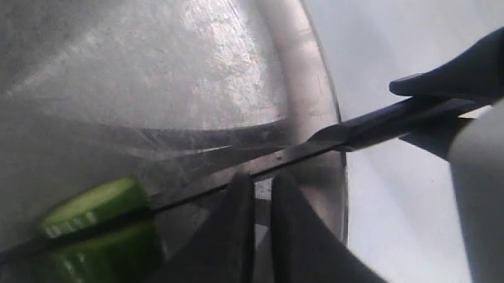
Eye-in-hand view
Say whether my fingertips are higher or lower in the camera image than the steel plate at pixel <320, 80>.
lower
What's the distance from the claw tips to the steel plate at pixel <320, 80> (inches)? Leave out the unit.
3.6
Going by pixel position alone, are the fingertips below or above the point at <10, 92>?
below
